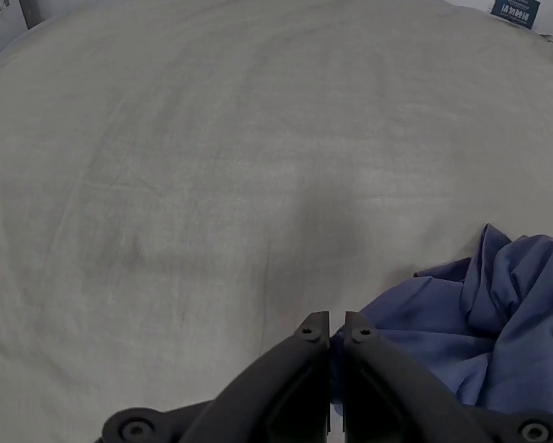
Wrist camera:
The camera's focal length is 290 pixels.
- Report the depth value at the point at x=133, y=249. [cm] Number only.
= 20.1
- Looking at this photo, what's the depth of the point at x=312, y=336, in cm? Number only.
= 9.0
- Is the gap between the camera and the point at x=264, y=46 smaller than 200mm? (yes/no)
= no
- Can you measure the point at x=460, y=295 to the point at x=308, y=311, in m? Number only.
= 0.094
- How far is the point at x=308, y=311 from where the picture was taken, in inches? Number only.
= 6.8
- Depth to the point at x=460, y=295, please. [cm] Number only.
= 14.0
